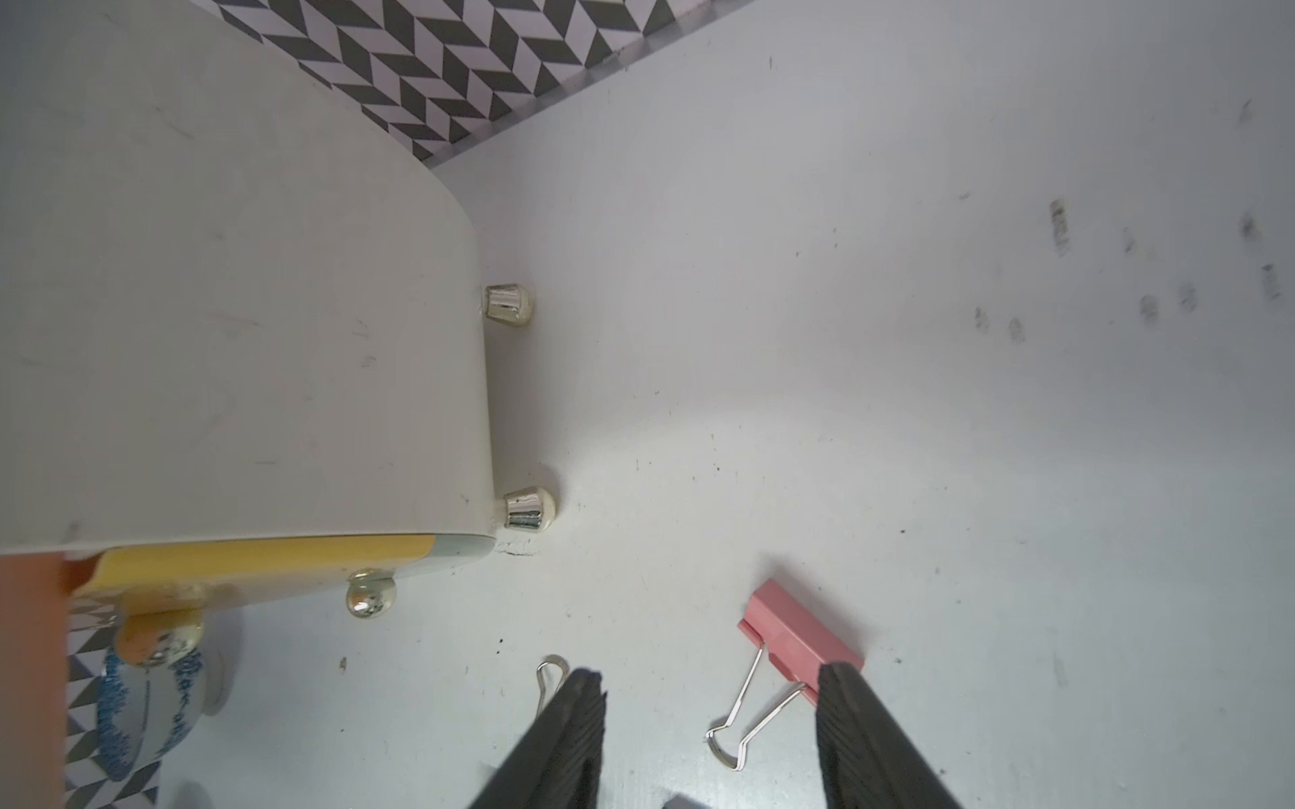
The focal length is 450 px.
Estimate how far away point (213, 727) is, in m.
0.412
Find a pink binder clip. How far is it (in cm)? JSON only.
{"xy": [784, 633], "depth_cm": 18.9}
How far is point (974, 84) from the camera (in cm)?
19.7
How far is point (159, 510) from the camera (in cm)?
10.9
